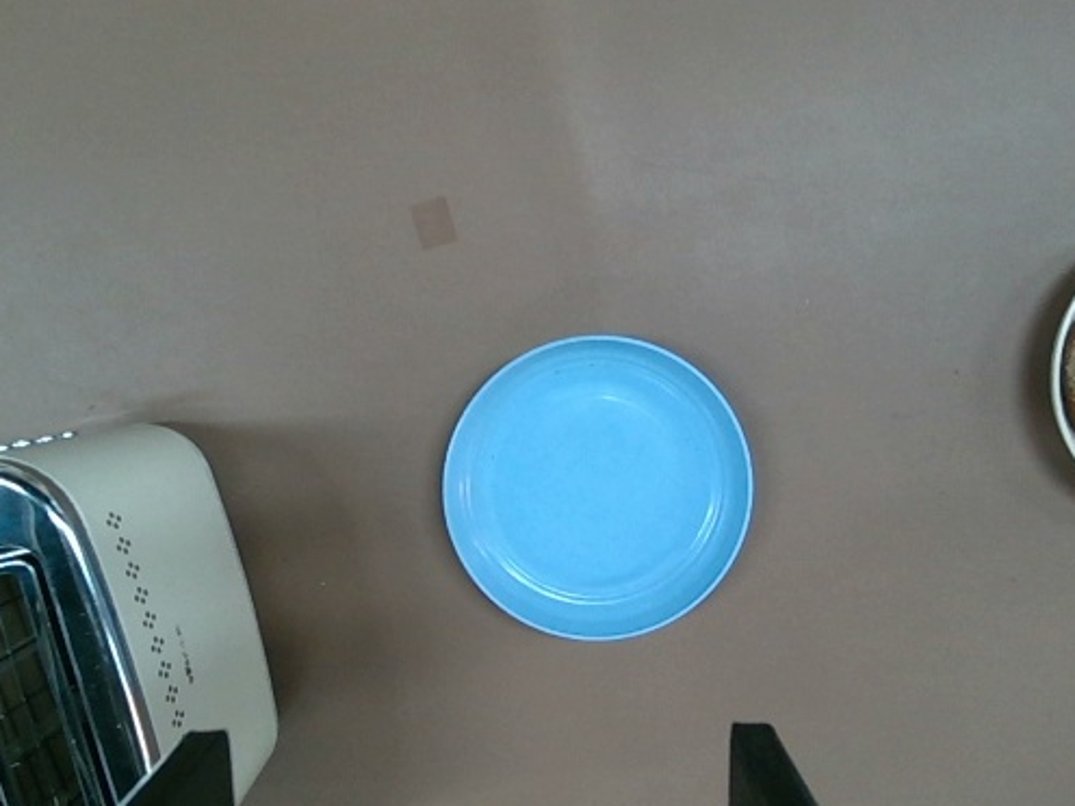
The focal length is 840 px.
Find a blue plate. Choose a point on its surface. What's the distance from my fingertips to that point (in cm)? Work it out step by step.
Where the fingertips would meet: pixel (487, 744), depth ≈ 16.4 cm
Blue plate: pixel (599, 484), depth ≈ 55.1 cm
Forward = object depth − fingertip depth = 55.1 − 16.4 = 38.7 cm
Right of the fingertips ≈ 4.9 cm
Down from the fingertips ≈ -2.5 cm
Distance = √(forward² + right² + down²) = √(38.7² + 4.9² + (-2.5)²) = 39.1 cm
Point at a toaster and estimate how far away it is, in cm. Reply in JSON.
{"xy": [68, 575], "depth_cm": 37.6}
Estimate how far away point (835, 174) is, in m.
0.542
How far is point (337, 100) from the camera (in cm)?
53.1
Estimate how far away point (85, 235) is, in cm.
53.7
